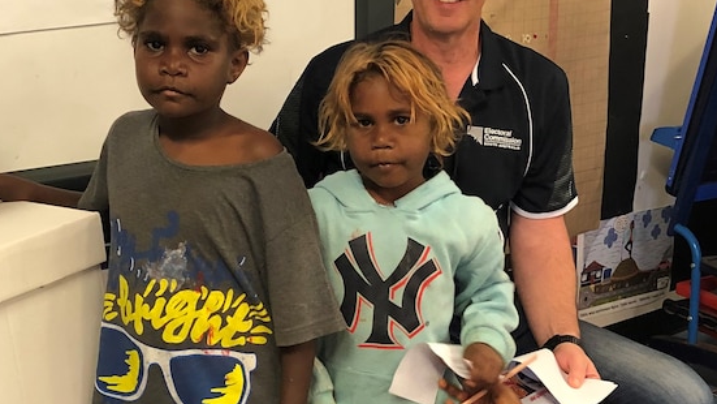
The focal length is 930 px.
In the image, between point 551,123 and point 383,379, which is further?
point 551,123

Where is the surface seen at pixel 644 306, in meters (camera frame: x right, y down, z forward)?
(0.85, 0.31, 2.85)

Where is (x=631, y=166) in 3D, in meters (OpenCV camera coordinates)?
(0.76, -0.10, 2.65)

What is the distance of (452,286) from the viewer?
1317 millimetres

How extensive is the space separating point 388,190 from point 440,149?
0.09 meters

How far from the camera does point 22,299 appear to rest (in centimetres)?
117

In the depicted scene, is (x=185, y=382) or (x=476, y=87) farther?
(x=476, y=87)

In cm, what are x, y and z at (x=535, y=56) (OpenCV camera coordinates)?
(31, -26, 168)

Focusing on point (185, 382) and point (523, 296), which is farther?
point (523, 296)

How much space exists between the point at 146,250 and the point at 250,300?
0.15 m

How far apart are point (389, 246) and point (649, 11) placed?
156 centimetres

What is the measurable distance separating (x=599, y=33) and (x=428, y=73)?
1.27 meters

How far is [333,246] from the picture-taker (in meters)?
1.30

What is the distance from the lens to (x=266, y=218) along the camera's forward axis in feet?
3.91

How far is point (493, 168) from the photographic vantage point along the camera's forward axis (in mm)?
1595

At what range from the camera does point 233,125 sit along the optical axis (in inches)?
49.3

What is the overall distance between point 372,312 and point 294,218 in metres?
0.19

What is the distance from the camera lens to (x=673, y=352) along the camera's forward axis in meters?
2.61

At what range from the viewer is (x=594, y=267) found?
2675mm

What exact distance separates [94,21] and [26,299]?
1.95ft

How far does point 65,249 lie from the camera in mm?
1216
